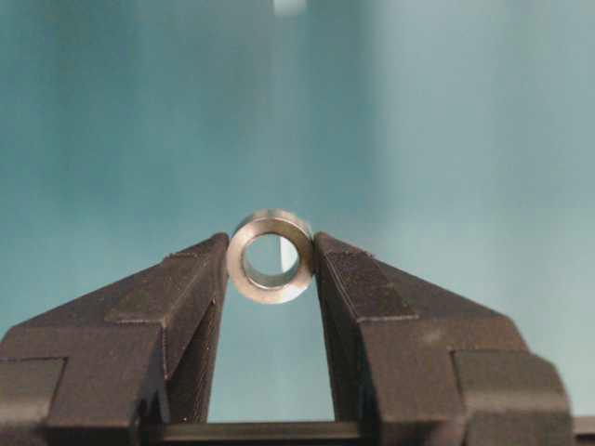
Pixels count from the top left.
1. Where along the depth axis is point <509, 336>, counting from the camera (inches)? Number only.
3.0
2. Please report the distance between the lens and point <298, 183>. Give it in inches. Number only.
8.4
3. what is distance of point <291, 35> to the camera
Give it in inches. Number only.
8.4
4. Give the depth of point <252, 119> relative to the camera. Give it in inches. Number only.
8.4
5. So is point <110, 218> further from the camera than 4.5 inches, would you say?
Yes.
